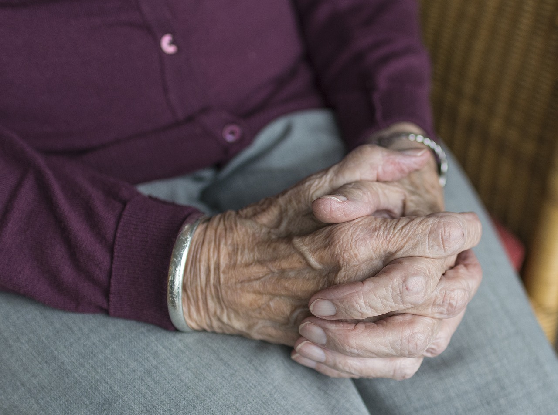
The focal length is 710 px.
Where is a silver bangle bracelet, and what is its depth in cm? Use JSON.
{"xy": [179, 274], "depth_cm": 39.3}
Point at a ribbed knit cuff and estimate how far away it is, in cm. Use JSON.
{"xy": [145, 258], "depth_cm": 39.5}
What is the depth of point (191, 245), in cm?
40.5
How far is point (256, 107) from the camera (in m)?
0.509
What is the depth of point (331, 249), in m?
0.379
